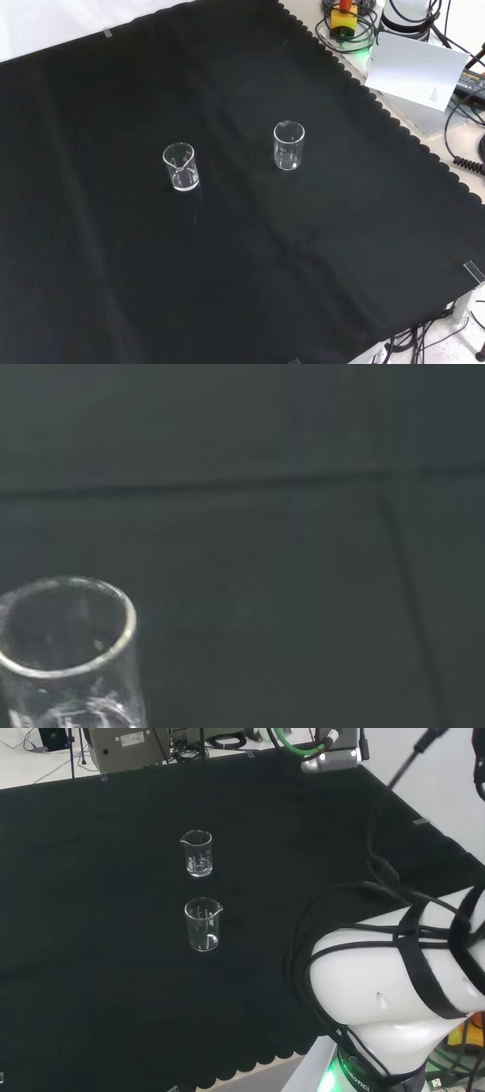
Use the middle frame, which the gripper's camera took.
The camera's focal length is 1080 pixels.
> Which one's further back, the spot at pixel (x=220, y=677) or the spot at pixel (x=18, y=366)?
the spot at pixel (x=18, y=366)
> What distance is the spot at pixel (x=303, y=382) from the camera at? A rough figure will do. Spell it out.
eighty-three centimetres
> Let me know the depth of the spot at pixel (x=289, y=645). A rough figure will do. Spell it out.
sixty-one centimetres
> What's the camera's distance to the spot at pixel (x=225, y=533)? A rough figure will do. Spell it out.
sixty-nine centimetres
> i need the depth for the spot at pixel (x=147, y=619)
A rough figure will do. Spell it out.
sixty-four centimetres
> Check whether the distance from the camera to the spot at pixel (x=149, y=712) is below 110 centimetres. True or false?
true
